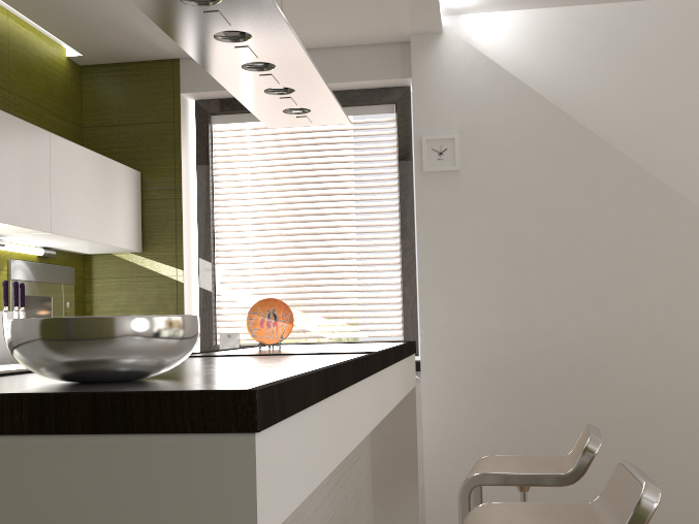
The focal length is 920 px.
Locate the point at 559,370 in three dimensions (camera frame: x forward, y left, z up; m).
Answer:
(4.45, -1.02, -0.53)

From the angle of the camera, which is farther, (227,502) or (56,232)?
(56,232)

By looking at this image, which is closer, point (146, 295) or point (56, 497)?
point (56, 497)

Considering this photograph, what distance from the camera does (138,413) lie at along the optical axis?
3.78 ft

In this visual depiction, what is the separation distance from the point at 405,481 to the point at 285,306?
106 cm

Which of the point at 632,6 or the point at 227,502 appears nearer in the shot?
the point at 227,502

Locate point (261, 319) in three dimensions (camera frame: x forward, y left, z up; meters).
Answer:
(3.46, 0.33, -0.22)

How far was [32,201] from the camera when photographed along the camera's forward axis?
3.68 metres

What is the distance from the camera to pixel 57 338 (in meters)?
1.36

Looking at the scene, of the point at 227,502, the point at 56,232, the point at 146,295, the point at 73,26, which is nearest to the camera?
the point at 227,502

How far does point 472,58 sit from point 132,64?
5.99ft

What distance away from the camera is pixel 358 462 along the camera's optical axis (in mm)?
3601

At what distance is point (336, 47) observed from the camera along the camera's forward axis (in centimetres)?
482

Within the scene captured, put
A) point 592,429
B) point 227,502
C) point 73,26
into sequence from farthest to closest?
point 73,26 > point 592,429 > point 227,502

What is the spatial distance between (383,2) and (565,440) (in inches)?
88.2

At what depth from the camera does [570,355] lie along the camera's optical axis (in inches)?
175

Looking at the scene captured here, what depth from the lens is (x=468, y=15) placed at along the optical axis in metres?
4.63

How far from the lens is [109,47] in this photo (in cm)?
470

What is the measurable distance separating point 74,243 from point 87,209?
0.71ft

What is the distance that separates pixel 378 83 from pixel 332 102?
1.70m

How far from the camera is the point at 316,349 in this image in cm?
322

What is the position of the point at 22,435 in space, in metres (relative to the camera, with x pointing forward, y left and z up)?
(1.17, 0.42, -0.23)

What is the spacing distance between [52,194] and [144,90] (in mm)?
1276
